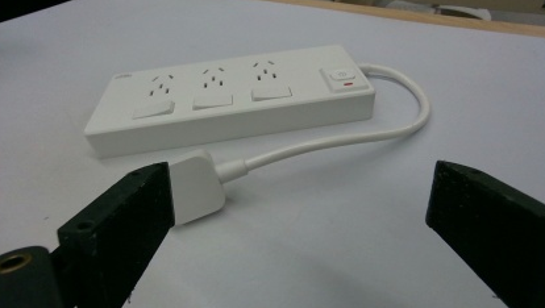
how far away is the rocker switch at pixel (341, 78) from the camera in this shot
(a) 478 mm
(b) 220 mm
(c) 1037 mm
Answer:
(b)
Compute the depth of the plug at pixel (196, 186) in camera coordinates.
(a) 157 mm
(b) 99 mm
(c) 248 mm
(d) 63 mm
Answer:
(a)
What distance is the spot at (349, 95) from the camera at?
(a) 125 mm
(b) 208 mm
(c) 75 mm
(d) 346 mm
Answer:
(b)
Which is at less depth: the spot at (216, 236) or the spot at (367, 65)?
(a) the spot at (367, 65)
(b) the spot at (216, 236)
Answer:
(b)
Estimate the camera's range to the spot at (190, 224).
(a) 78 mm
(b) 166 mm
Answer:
(b)
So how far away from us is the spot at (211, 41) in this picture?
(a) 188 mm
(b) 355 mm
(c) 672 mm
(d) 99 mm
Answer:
(b)
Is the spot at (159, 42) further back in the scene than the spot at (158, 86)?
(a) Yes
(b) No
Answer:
(a)
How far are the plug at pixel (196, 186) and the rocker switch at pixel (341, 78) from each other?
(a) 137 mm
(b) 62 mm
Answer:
(a)
